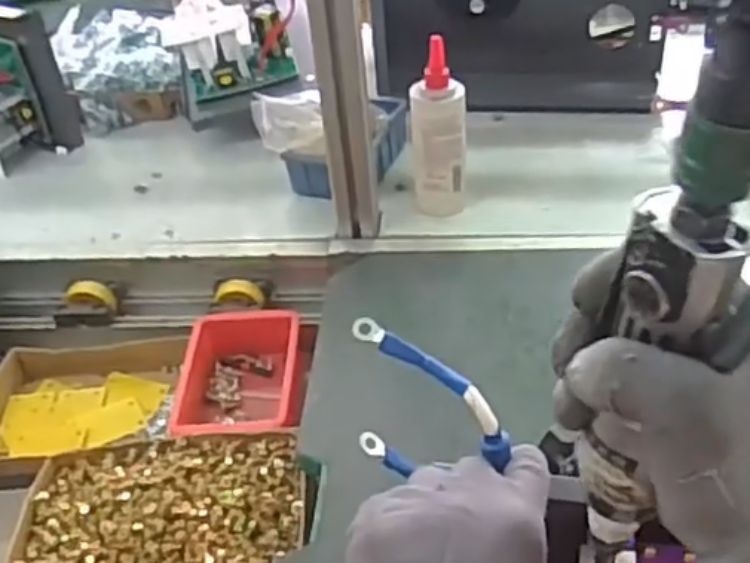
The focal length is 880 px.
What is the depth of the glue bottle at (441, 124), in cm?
86.6
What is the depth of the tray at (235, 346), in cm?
79.7
